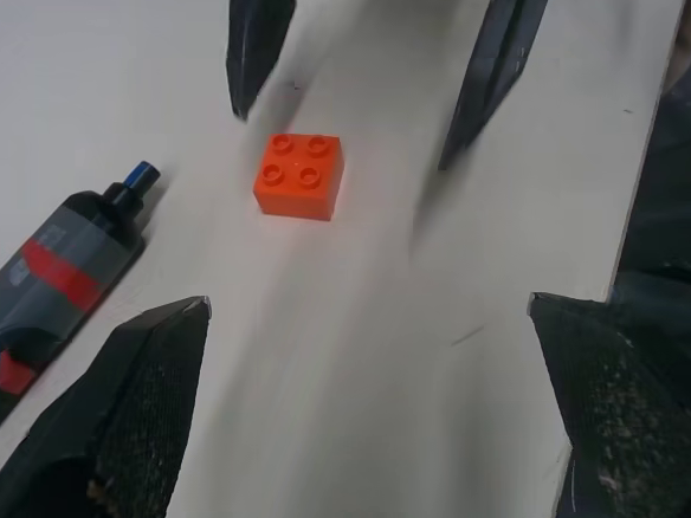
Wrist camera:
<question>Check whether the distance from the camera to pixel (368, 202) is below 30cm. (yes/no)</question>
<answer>Yes</answer>
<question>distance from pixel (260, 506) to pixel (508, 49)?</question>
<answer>15.6cm</answer>
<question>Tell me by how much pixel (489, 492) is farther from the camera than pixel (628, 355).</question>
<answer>7.3cm</answer>
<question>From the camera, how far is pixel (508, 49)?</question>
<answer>13.2cm</answer>
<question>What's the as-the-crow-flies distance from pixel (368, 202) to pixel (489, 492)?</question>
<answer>11.6cm</answer>
